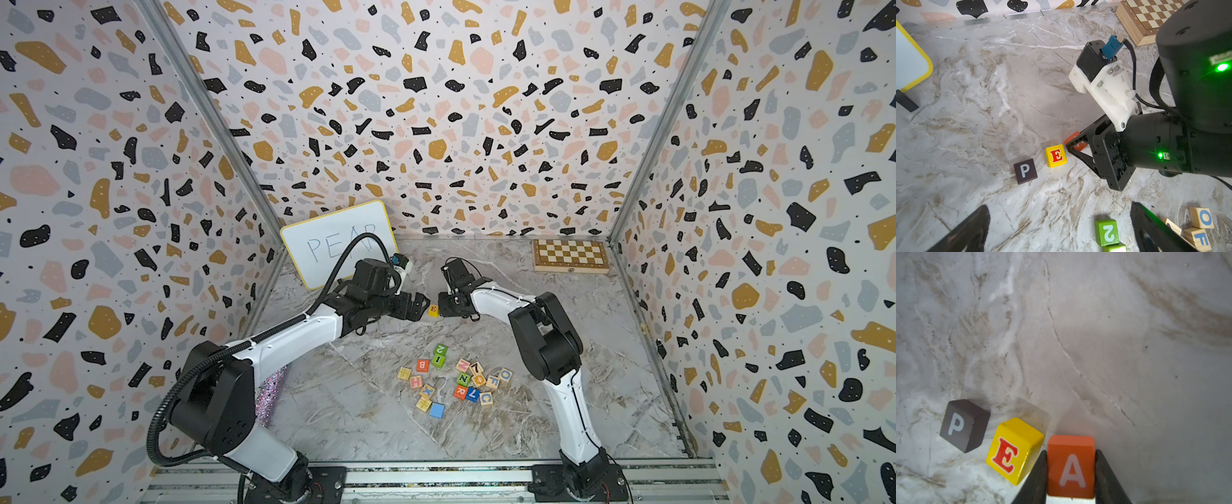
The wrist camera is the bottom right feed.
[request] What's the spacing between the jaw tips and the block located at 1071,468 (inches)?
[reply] 0.4
